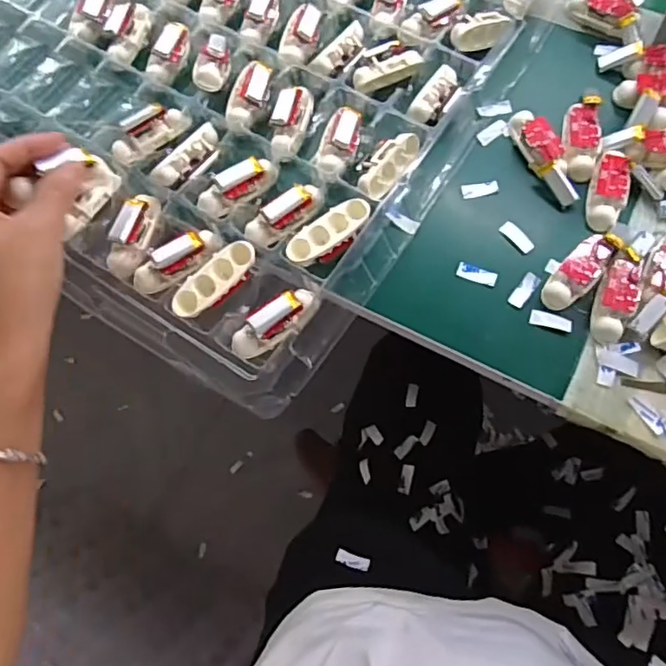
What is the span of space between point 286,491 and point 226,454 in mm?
137

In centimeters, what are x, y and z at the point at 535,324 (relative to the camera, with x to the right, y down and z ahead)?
(13.9, -0.6, 39.3)

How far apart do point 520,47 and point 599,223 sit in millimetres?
161

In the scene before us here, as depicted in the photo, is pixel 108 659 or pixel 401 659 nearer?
pixel 401 659

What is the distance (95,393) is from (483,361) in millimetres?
980

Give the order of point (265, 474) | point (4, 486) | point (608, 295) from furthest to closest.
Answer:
1. point (265, 474)
2. point (608, 295)
3. point (4, 486)

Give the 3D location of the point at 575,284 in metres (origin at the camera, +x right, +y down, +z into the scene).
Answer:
(0.163, -0.033, 0.381)

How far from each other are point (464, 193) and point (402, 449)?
25.3 centimetres

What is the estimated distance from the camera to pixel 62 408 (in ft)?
3.894

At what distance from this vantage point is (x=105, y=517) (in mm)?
1118

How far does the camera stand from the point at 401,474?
0.546 m

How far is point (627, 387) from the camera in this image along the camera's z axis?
371mm

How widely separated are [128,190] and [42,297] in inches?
5.37

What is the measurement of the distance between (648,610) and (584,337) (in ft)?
0.798

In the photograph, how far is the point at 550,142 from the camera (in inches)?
16.12

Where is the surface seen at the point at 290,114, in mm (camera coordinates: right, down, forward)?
(-32, -166, 433)

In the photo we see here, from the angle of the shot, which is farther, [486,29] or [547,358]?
[486,29]

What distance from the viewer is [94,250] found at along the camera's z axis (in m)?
0.447

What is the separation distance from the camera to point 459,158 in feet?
1.422

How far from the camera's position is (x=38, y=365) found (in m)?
0.343

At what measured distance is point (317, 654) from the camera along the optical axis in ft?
1.383

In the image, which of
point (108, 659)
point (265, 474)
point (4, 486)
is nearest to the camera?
point (4, 486)

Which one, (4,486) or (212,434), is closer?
(4,486)
